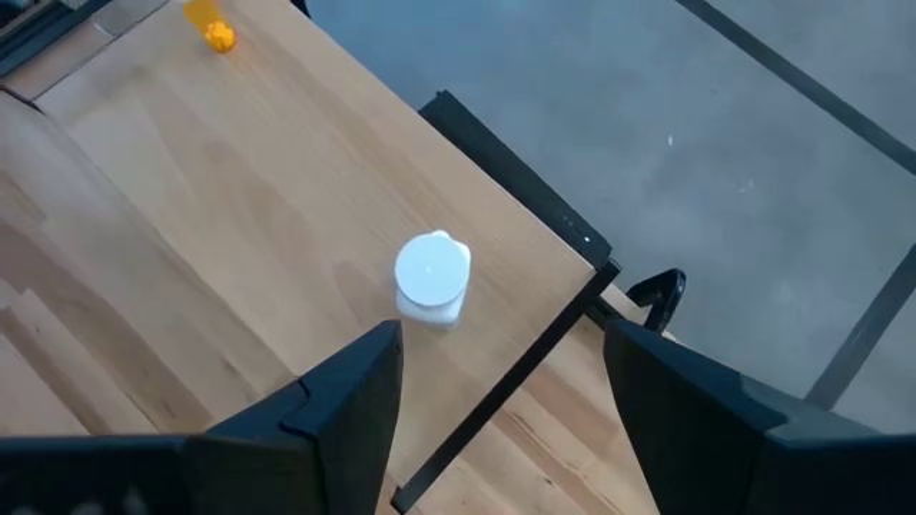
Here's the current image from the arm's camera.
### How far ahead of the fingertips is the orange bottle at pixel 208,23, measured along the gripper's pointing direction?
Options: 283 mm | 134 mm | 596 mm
283 mm

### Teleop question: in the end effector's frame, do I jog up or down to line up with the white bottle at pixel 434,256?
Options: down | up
down

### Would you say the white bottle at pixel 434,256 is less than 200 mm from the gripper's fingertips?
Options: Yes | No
Yes

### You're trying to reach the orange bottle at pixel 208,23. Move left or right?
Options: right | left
left

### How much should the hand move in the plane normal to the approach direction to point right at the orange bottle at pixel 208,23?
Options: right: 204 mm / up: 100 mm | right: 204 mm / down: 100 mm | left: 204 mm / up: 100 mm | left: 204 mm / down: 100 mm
left: 204 mm / up: 100 mm

